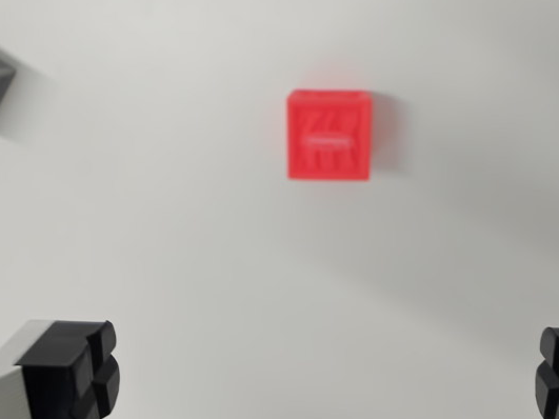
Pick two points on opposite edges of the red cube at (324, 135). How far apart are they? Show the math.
True size ≈ 5.2 cm
Edges: (288, 135), (370, 135)
Apparent size = 370 − 288 = 82 px
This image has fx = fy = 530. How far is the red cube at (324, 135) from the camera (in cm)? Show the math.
Depth = focal length × true size / apparent size = 530 × 5.2 / 82 = 33.6 cm
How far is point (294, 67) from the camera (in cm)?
37.6
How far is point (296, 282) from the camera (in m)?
0.421
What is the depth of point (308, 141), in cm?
34.0
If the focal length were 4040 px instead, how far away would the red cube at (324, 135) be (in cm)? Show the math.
Depth = focal length × true size / apparent size = 4040 × 5.2 / 82 = 256.2 cm
